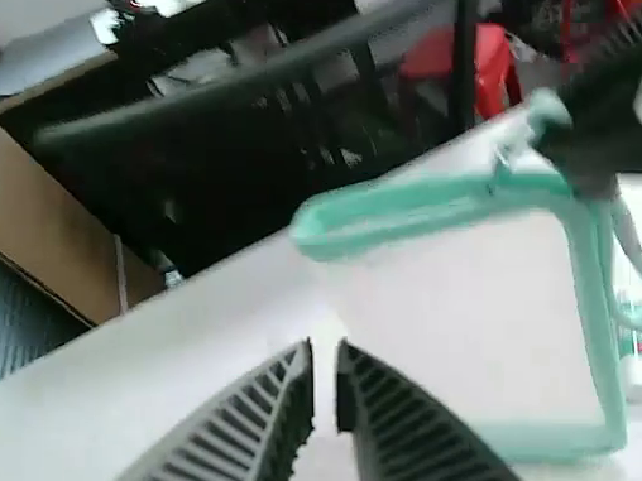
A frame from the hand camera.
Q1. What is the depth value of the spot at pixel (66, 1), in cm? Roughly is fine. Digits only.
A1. 189

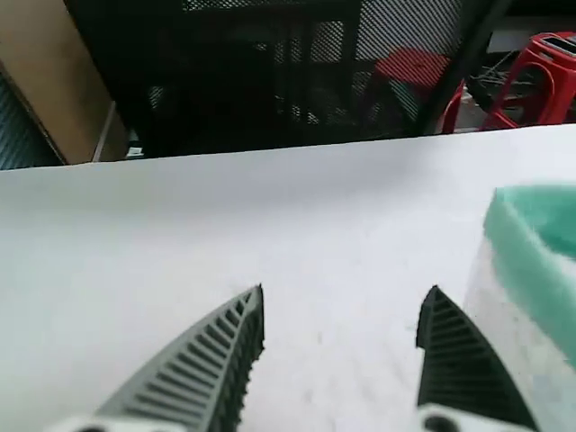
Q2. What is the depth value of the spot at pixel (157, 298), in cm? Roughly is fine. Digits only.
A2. 32

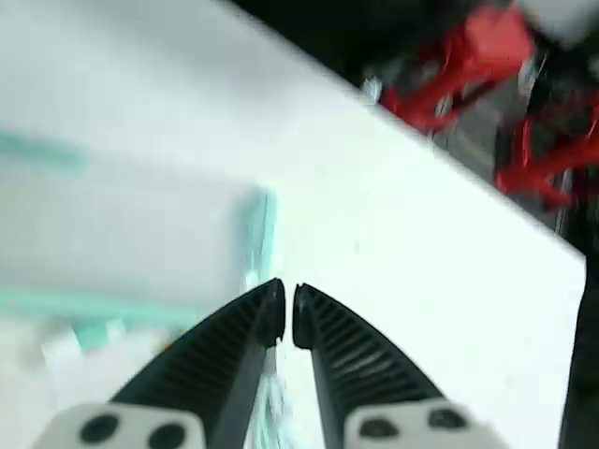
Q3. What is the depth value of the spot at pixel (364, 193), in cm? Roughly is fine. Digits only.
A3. 45

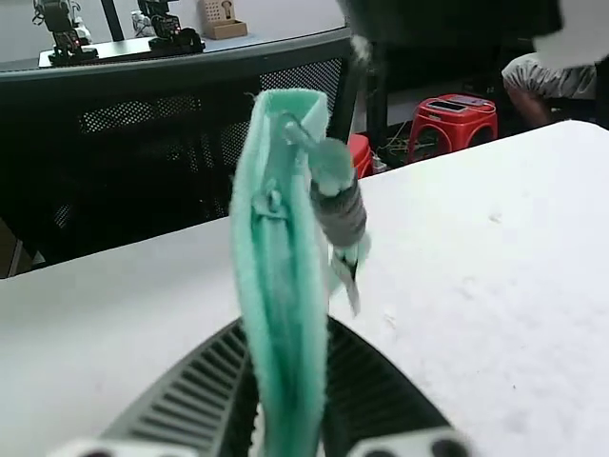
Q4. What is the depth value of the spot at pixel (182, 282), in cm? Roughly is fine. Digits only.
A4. 41

